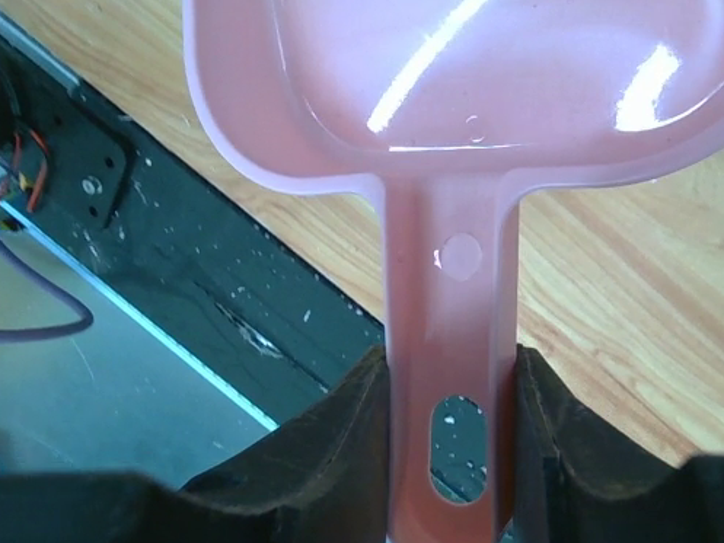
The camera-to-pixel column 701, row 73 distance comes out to 4.3 inches.
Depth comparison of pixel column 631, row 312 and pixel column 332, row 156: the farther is pixel column 631, row 312.
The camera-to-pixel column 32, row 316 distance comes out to 19.9 inches.
